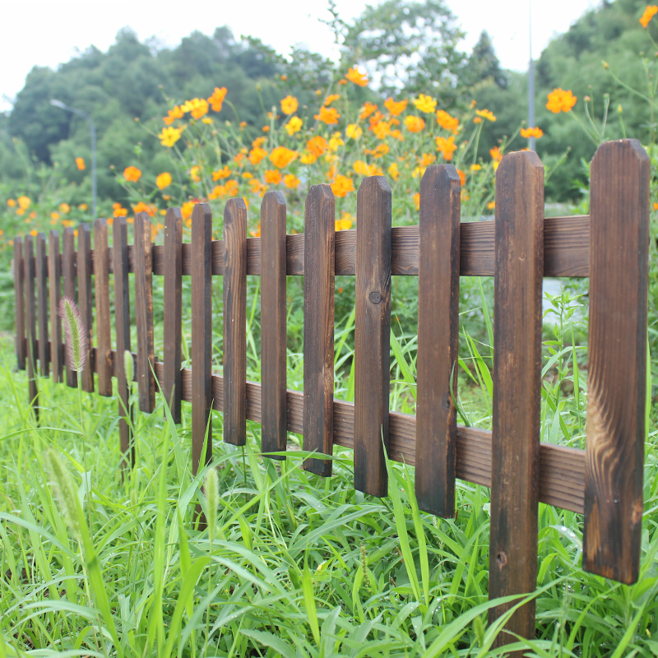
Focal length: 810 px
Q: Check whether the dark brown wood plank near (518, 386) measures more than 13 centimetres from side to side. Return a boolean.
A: false
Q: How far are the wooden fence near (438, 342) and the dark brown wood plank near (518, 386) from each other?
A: Looks like 14 centimetres.
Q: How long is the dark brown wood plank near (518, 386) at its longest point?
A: About 65 centimetres.
